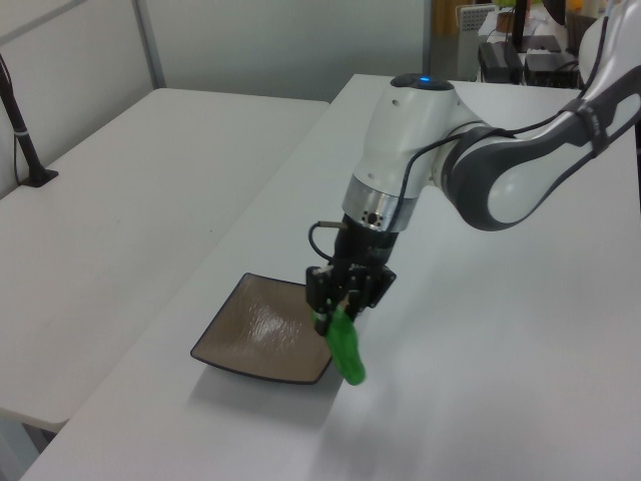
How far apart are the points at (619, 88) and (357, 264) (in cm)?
35.2
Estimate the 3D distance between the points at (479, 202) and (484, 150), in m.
0.058
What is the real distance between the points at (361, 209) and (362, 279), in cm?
11.6
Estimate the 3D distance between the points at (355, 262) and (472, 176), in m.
0.186
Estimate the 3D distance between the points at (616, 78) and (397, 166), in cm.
25.4
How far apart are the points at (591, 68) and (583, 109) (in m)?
0.072
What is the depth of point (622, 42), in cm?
68.5
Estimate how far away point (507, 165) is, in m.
0.642
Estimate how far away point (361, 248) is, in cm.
75.1
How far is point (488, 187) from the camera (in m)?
0.645
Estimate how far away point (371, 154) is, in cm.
71.3
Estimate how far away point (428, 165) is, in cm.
71.3
